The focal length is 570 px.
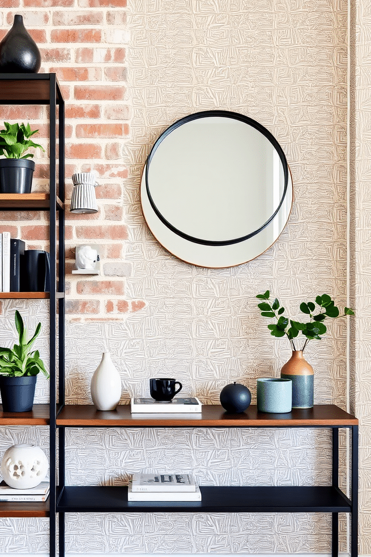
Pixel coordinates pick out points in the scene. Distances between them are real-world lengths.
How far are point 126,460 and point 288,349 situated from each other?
798mm

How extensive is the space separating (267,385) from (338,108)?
1148 millimetres

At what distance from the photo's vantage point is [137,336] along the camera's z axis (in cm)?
230

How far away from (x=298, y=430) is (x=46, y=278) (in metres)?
1.17

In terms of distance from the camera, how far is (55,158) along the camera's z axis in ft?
6.56

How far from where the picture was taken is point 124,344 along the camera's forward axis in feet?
7.52

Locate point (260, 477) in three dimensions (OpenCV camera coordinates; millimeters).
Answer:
(305, 807, 2293)

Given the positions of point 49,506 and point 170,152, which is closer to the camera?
point 49,506

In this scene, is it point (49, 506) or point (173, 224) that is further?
point (173, 224)

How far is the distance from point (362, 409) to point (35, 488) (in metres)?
1.29

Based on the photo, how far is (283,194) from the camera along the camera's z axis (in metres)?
2.33

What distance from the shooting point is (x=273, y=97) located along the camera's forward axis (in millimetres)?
2359

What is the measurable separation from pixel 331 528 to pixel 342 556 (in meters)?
0.11

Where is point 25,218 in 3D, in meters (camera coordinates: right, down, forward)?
(-0.64, -0.24, 2.29)

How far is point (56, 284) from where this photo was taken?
2282mm

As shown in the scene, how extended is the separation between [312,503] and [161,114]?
1.60m

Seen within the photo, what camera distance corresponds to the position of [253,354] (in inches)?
91.2

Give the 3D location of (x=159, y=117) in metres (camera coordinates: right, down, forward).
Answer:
(-0.10, -0.65, 2.34)

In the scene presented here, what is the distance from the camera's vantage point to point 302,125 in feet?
7.74

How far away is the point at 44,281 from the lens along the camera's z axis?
2.04 meters
